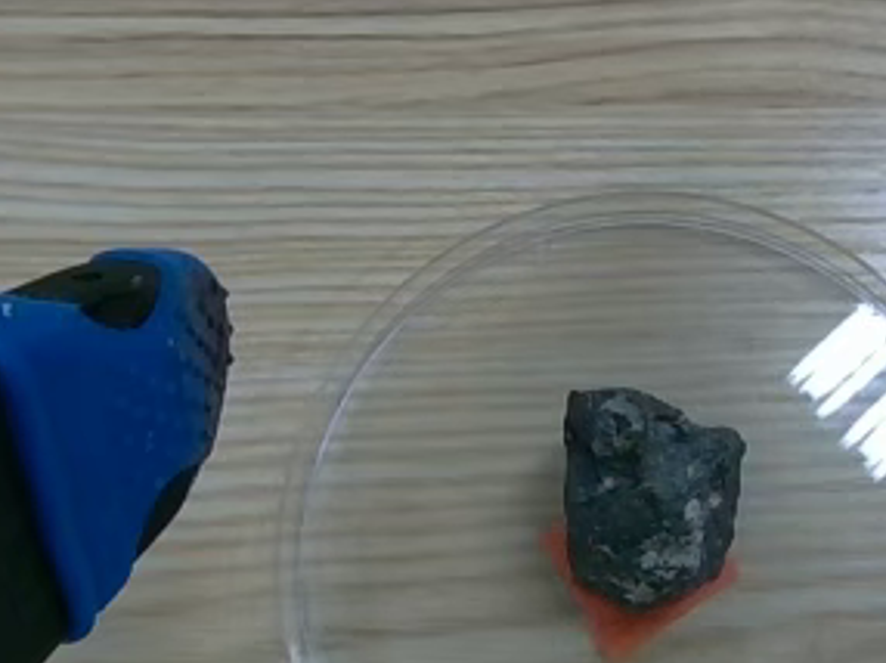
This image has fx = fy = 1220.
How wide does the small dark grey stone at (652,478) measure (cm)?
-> 2.2 cm
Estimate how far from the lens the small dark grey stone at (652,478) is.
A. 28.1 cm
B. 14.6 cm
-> B. 14.6 cm
